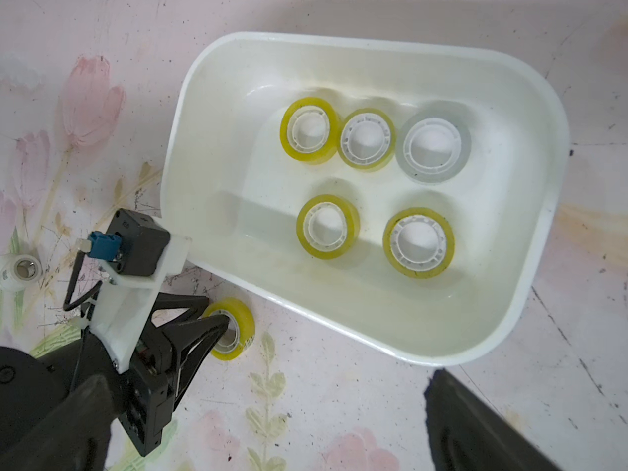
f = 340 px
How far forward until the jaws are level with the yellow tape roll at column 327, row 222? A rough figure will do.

18 cm

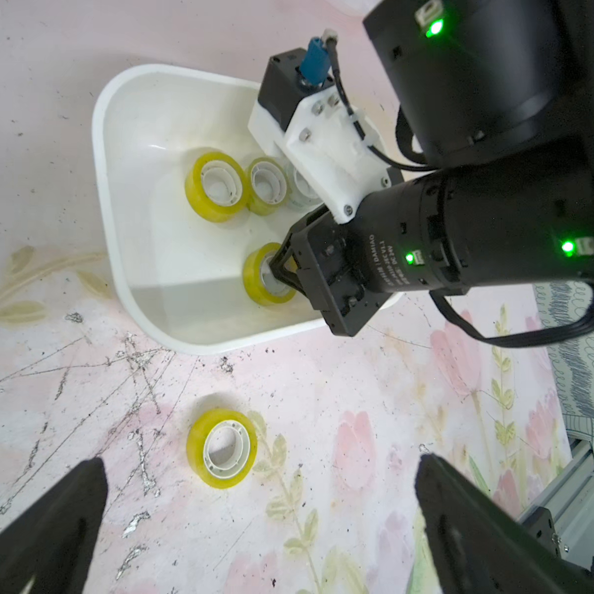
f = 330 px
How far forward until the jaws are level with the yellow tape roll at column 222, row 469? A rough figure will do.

9 cm

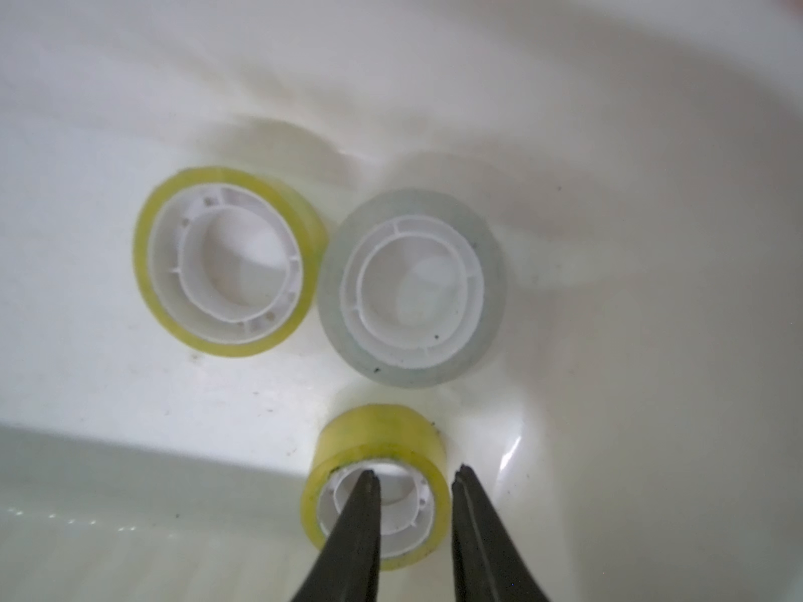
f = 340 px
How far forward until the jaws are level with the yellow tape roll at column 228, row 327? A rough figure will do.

1 cm

